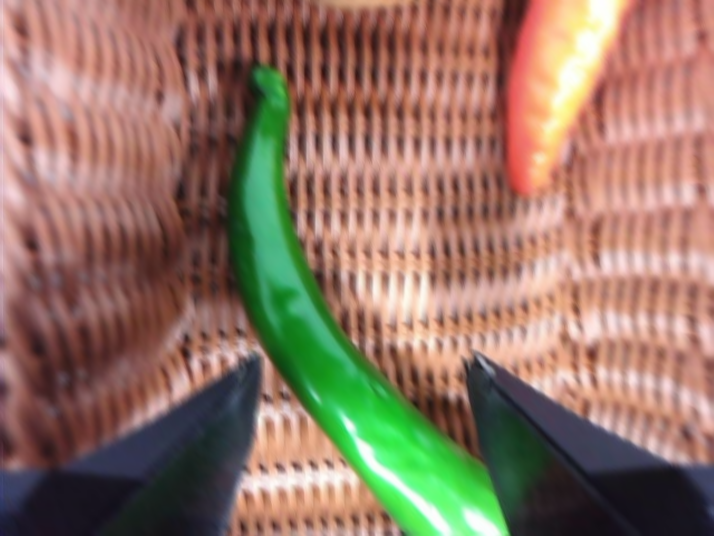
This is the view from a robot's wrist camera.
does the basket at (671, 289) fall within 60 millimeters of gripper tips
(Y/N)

N

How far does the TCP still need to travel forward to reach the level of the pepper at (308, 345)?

16 millimeters

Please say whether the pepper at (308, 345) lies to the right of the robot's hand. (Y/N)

N

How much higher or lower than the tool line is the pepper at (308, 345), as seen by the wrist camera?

up by 4 millimeters

